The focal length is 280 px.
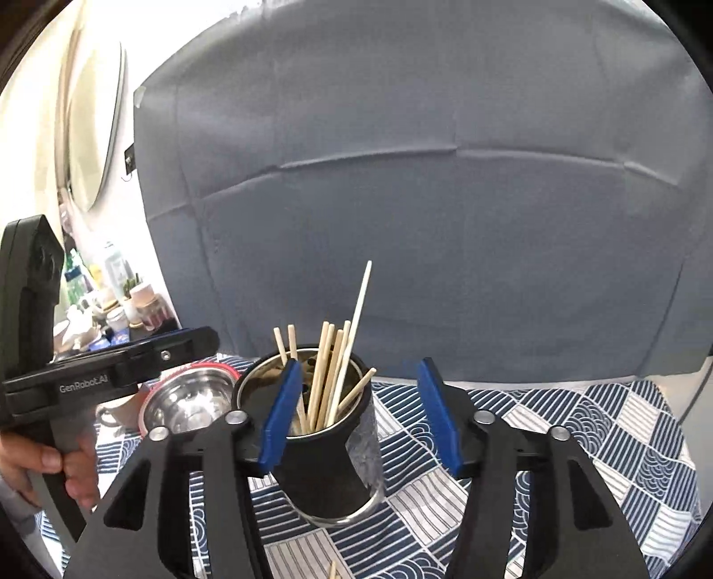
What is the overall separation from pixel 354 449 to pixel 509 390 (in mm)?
286

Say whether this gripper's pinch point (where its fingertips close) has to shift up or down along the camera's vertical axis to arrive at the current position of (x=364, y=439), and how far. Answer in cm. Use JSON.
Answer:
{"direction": "down", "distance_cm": 6.5}

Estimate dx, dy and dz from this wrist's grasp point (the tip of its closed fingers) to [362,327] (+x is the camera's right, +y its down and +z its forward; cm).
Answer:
(0.7, 0.6, 24.6)

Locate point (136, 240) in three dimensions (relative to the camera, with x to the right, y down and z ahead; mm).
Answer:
(-518, -133, 484)

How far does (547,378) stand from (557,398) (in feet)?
0.118

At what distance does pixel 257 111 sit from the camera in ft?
0.916

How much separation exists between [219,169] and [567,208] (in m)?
0.451

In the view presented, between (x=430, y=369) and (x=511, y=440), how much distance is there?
0.048 metres

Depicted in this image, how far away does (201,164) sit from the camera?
338 millimetres

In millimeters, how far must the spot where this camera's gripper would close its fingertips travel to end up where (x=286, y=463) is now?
97

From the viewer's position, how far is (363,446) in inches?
6.97

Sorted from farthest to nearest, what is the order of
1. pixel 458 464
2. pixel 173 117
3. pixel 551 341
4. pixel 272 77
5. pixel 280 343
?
pixel 173 117, pixel 551 341, pixel 272 77, pixel 280 343, pixel 458 464

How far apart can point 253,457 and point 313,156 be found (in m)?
0.307

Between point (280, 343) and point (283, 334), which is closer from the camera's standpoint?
point (280, 343)

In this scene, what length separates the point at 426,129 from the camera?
239 millimetres

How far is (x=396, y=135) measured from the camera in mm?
251

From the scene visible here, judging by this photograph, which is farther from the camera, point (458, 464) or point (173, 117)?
point (173, 117)

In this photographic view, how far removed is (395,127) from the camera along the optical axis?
247 millimetres

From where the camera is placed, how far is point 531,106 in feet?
0.614

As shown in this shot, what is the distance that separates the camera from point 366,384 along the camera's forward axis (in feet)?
0.609

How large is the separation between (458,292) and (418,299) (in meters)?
0.050

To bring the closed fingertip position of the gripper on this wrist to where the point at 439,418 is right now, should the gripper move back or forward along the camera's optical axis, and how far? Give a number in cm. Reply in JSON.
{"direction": "back", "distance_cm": 4.6}

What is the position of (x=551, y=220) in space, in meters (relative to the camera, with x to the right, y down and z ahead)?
(0.212, -0.083, 0.233)

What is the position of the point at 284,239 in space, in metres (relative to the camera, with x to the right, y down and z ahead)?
(-0.094, -0.076, 0.351)

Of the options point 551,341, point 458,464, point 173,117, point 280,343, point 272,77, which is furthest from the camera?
point 173,117

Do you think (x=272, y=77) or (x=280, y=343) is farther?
(x=272, y=77)

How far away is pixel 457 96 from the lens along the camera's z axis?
0.694ft
